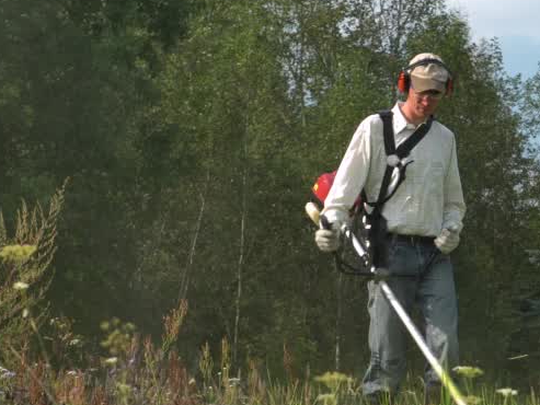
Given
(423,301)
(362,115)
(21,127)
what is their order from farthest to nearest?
(362,115)
(21,127)
(423,301)

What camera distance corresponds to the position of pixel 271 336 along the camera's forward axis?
33812mm

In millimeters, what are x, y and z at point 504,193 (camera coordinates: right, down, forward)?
(6805, -287, 36237)

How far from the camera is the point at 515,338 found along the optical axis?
1401 inches

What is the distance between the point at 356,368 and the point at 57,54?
1255 centimetres

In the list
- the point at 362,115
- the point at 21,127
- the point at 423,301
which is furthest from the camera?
the point at 362,115

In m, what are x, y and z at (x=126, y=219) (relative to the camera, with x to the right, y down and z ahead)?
(-3.13, 0.39, 28.46)

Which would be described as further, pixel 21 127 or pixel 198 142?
pixel 198 142

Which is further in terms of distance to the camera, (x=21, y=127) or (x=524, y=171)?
(x=524, y=171)

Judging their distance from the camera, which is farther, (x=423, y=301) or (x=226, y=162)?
(x=226, y=162)

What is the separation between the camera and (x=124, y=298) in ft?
88.2

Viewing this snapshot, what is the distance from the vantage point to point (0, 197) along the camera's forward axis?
2356 centimetres

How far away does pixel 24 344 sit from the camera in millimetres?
5772

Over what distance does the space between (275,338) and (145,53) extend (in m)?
9.17

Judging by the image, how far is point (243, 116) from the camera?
112 ft

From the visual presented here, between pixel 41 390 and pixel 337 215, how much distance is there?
7.74 ft

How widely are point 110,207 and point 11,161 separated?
2.29m

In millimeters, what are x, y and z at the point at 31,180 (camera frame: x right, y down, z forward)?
(-4187, -384, 23127)

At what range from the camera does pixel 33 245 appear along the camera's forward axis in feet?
13.2

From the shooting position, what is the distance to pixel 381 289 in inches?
271

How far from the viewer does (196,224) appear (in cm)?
3440

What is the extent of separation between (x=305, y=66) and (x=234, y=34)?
7.42 feet

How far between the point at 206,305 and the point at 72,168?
32.7 ft
